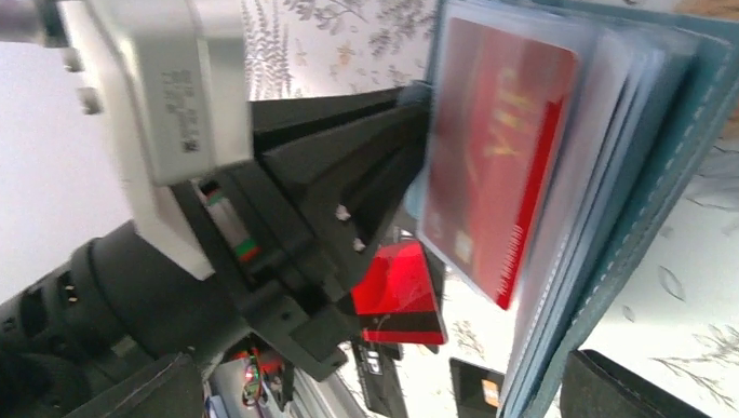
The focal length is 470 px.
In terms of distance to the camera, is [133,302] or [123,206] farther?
[123,206]

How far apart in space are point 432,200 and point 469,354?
78mm

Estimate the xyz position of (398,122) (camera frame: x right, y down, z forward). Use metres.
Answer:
(0.010, -0.030, 0.164)

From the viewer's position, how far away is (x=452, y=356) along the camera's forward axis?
22.4 centimetres

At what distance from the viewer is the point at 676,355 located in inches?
5.21

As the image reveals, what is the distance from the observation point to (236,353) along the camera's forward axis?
483mm

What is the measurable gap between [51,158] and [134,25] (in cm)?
64.5

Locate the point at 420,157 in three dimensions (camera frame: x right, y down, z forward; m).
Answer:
(0.020, -0.021, 0.185)

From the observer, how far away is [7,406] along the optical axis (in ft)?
0.371

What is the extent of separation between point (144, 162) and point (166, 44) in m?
0.026

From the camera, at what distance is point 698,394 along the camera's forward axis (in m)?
0.129

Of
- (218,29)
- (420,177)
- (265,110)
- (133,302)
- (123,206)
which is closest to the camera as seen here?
(218,29)

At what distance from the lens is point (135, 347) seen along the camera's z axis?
140mm

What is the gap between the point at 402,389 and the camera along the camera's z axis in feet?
0.885

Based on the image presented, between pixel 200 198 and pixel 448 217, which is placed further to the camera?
pixel 448 217

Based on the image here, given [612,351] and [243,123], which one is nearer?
[243,123]

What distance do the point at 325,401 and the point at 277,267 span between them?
0.948 feet

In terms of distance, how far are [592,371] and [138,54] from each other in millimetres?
102

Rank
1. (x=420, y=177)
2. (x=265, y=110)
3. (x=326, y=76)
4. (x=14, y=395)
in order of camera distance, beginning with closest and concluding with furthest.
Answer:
(x=14, y=395), (x=265, y=110), (x=420, y=177), (x=326, y=76)

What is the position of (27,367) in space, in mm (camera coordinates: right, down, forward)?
(-91, 42, 124)

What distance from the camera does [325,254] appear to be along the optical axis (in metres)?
0.131

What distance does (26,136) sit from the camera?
22.94 inches

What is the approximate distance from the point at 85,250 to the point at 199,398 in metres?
0.079
